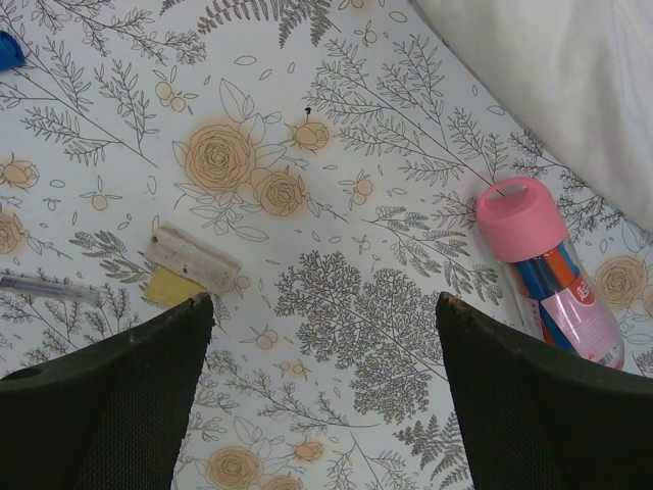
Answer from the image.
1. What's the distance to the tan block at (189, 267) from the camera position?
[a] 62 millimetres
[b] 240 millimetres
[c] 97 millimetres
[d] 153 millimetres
[b] 240 millimetres
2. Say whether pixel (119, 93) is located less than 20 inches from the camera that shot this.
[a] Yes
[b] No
[a] Yes
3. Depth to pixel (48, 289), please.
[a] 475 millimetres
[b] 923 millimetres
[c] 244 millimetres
[c] 244 millimetres
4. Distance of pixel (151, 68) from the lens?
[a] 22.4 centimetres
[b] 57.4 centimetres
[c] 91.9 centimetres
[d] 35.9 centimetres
[a] 22.4 centimetres
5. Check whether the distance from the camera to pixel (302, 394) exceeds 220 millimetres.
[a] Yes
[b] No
[a] Yes
